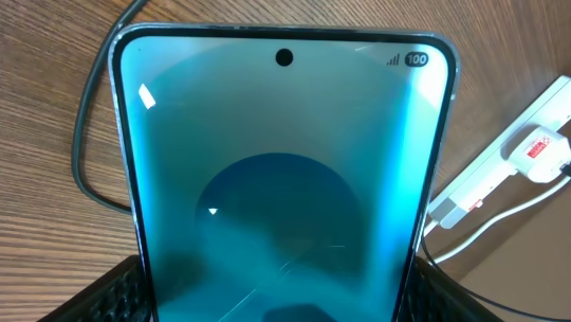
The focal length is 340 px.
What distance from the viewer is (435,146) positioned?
0.073m

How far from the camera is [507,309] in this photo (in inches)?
26.32

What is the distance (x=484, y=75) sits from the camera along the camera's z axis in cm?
29.4

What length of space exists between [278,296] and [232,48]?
6.1cm

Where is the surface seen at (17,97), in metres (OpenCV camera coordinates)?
(-0.116, -0.027, 0.142)

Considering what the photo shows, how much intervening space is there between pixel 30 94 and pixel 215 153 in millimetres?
122

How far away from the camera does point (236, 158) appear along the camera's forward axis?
74 millimetres

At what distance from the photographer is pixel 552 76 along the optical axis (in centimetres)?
35.3

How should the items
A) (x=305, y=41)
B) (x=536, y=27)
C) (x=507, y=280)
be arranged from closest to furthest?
(x=305, y=41)
(x=536, y=27)
(x=507, y=280)

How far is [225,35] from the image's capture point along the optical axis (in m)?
0.064

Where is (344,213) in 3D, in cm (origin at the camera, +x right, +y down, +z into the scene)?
(1.3, 1.2, 7.9)

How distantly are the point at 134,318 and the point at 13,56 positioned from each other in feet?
0.396

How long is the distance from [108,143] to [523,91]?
0.375 m

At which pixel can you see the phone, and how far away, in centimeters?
(280, 174), 7.5 centimeters

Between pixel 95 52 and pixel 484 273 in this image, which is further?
pixel 484 273

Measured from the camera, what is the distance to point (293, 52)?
65mm

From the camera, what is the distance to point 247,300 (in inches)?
3.49

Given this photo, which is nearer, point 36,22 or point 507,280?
point 36,22
